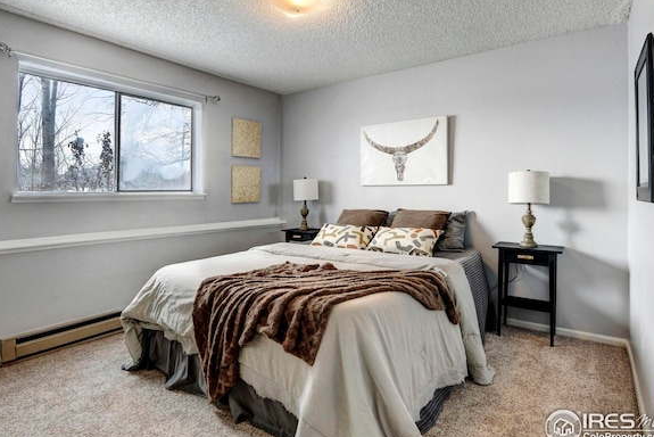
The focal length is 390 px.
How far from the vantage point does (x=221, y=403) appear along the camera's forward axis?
2.05 m

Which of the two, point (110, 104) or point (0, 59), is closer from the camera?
point (0, 59)

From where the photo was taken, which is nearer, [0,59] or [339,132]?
[0,59]

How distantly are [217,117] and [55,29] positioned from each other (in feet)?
5.18

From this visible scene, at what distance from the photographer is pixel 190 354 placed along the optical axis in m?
2.14

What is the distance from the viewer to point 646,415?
1.82m

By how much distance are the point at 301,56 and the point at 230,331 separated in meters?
2.67

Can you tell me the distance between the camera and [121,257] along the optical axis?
329cm

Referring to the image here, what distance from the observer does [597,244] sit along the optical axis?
302 cm

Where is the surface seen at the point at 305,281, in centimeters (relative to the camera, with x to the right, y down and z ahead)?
(-12, 34, 210)

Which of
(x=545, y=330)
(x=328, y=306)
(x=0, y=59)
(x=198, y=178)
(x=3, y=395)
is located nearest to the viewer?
(x=328, y=306)

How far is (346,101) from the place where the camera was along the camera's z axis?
172 inches

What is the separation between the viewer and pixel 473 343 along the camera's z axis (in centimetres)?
232

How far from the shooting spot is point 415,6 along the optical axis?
8.58ft

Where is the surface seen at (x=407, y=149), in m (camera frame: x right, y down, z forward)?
(0.81, -0.69, 3.90)

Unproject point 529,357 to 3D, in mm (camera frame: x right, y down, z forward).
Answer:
(1389, 955, 2712)

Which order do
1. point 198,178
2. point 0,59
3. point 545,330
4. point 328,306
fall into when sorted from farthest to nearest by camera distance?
point 198,178 > point 545,330 > point 0,59 > point 328,306

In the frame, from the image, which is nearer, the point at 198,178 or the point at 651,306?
the point at 651,306

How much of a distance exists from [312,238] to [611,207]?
270cm

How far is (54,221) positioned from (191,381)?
1.73 meters

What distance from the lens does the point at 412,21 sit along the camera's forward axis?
284cm

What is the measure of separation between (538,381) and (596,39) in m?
2.56

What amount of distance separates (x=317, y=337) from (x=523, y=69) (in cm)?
296
